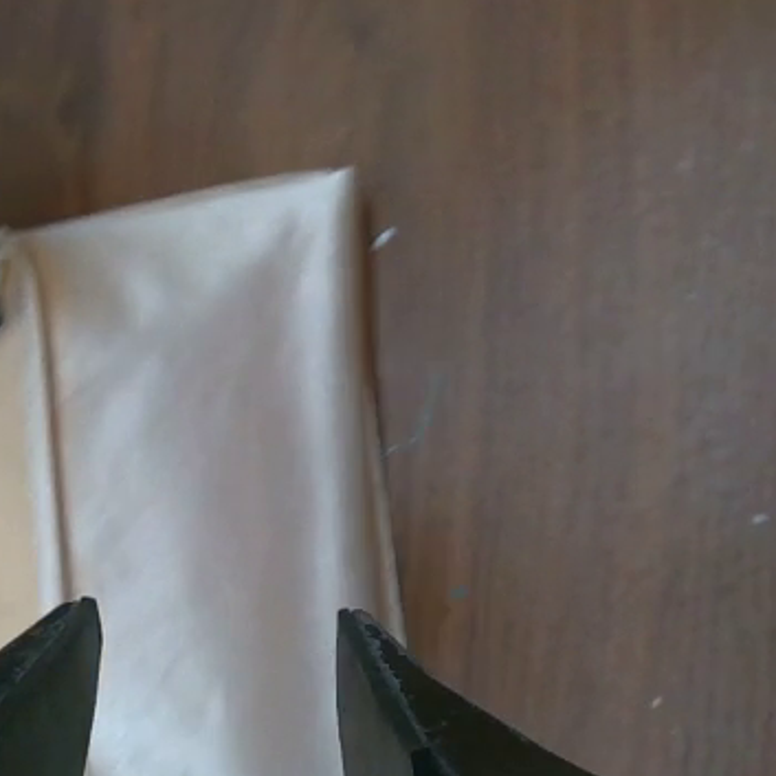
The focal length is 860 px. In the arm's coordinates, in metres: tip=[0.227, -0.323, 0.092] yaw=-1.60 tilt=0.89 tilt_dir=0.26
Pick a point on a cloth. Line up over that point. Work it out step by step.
Cloth: at (157, 447)
Spot straight below the gripper: (327, 579)
Gap right in the picture ≈ -0.048 m
Gap up in the picture ≈ 0.034 m
Picture right, in the arm's axes = (cos(yaw), sin(yaw)) = (cos(-1.60), sin(-1.60)) = (-0.029, -1.000)
Picture up, in the arm's axes = (-sin(yaw), cos(yaw)) = (1.000, -0.029)
Move = gap right × picture right + gap up × picture up = -0.048 × (-0.029, -1.000) + 0.034 × (1.000, -0.029) = (0.035, 0.047) m
Goal = tip + move = (0.227, -0.323) + (0.035, 0.047) = (0.262, -0.276) m
Distance to move = √(0.035² + 0.047²) = 0.059 m
Lined up before the move (within 0.02 m)? 0.059 ≥ 0.02, so no
